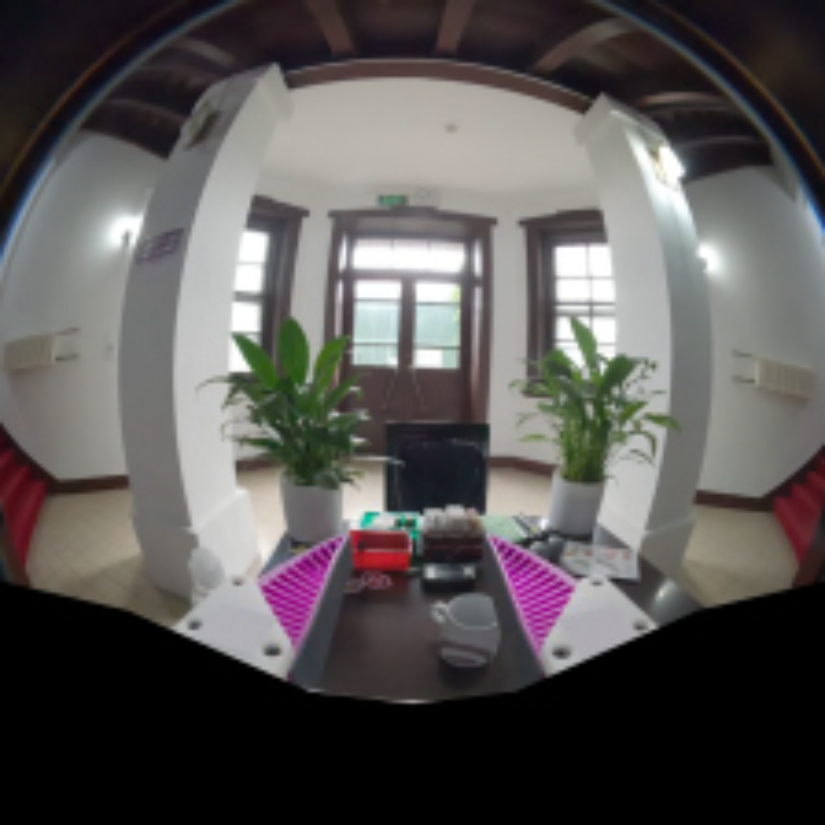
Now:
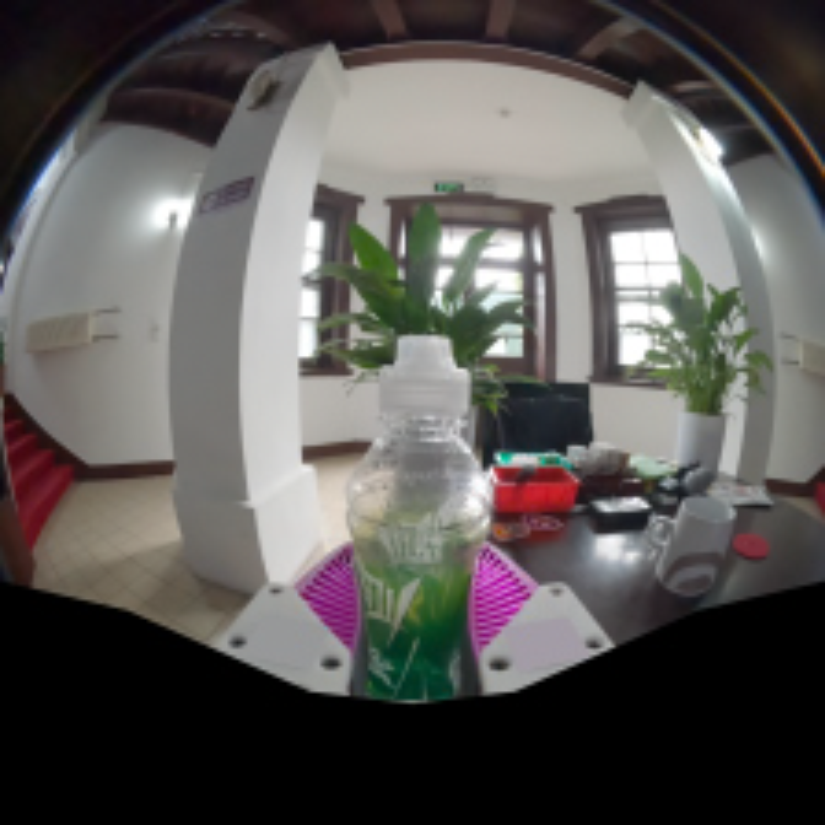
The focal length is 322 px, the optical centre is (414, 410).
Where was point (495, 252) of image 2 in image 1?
[436, 264]
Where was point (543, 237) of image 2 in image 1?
[484, 251]
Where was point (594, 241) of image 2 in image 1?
[537, 255]
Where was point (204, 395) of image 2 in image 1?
[149, 437]
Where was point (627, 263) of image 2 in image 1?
[570, 277]
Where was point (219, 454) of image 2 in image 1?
[165, 487]
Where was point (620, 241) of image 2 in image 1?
[565, 255]
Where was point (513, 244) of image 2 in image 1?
[454, 257]
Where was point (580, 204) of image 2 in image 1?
[524, 218]
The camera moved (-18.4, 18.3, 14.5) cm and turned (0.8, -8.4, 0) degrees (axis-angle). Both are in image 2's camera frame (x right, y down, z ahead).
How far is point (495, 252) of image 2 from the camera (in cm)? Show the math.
In image 1: (436, 264)
Lens distortion: too large to triangulate
Depth ≈ 341.9 cm
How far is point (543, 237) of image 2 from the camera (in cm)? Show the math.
In image 1: (484, 251)
Lens distortion: too large to triangulate
Depth ≈ 300.8 cm
